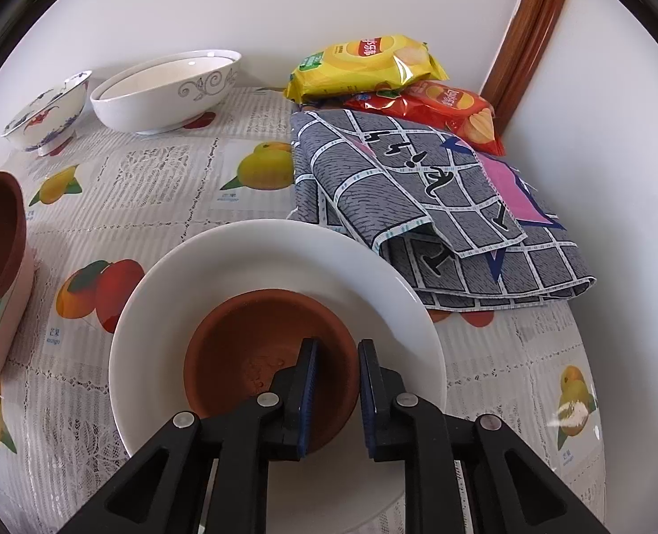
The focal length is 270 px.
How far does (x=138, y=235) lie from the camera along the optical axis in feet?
0.55

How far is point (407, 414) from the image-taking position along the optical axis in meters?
0.07

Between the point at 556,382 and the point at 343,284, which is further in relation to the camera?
the point at 556,382

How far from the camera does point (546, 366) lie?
0.526ft

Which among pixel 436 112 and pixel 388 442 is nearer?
pixel 388 442

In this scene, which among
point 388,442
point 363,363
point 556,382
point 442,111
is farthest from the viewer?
point 442,111

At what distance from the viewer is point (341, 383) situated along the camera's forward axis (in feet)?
0.34

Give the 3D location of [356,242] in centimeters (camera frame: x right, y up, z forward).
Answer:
(1.1, 1.0, 11.5)

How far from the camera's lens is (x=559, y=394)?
146 millimetres

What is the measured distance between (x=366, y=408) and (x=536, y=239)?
0.720 feet

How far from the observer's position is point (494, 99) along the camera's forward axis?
37.5 centimetres

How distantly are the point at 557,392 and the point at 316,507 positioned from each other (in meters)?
0.21

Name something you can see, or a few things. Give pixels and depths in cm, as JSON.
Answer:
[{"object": "white bowl", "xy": [260, 251], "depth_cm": 11.6}]

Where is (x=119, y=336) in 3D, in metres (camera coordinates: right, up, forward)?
(-0.075, -0.023, 0.074)

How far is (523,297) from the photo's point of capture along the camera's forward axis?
0.18 m

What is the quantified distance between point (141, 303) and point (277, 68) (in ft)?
1.38

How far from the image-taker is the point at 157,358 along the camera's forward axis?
86mm

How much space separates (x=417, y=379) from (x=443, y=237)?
74 millimetres
